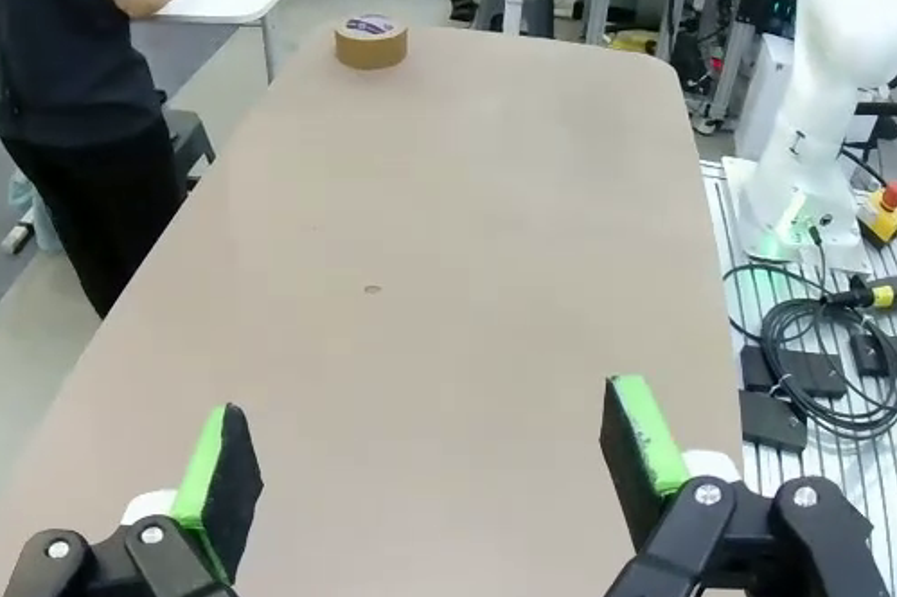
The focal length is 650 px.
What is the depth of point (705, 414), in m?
0.50
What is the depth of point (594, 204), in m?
0.71
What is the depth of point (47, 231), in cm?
186.0
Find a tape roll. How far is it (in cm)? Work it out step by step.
Position in the image: (369, 40)
Opposite edges: (337, 42), (407, 42)
Size in pixels = 407 − 337 = 70 px
Real size ≈ 10.3 cm
Distance = focal length × real size / size in pixels = 650 × 10.3 / 70 = 95.6 cm
